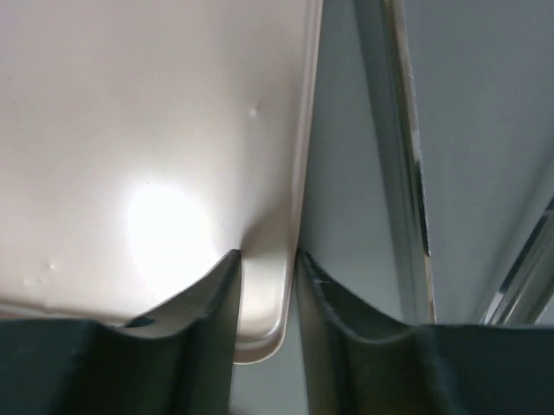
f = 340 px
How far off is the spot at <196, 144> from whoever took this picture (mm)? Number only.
138
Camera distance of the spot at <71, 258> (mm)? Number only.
165
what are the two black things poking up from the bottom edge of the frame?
They're the two fingers of the gripper.
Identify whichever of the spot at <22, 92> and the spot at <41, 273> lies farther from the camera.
spot at <41, 273>
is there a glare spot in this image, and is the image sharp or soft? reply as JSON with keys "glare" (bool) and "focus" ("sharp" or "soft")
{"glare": true, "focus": "soft"}
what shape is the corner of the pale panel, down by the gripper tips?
The corner is rounded.
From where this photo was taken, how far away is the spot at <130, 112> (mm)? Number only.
137
